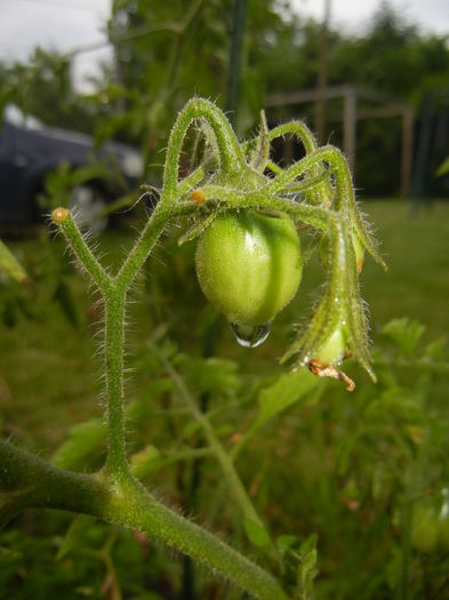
the fuzzy stem near x=114, y=380 max extent = 30 millimetres
the small green tomato near x=249, y=270 span across = 17 millimetres
